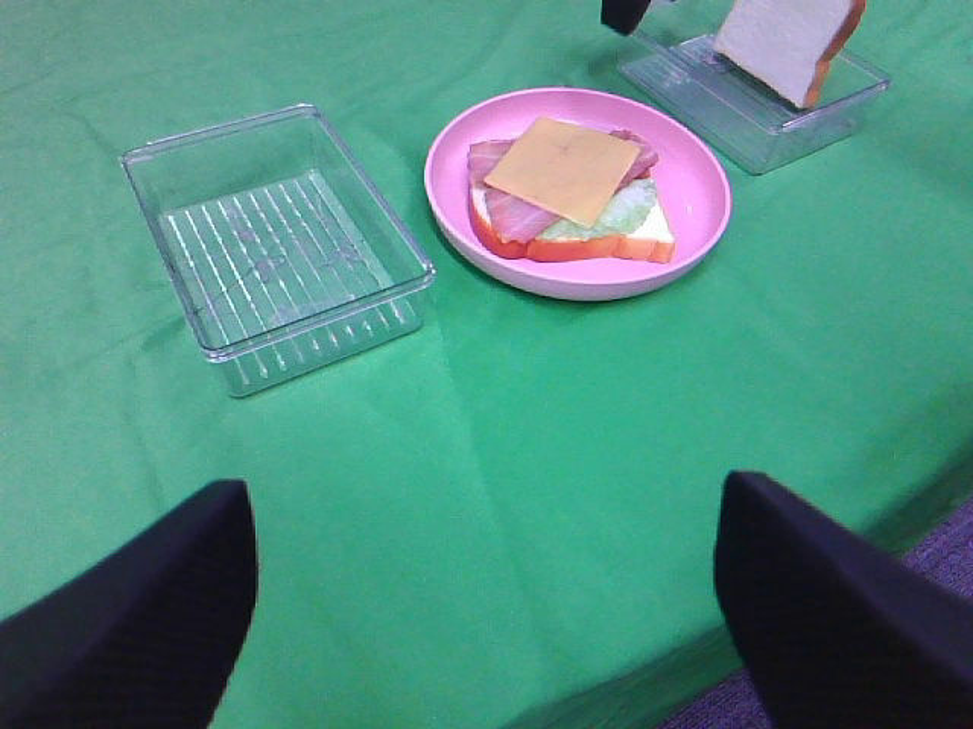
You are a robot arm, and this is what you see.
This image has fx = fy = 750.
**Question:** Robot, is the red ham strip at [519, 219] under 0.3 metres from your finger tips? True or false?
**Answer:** False

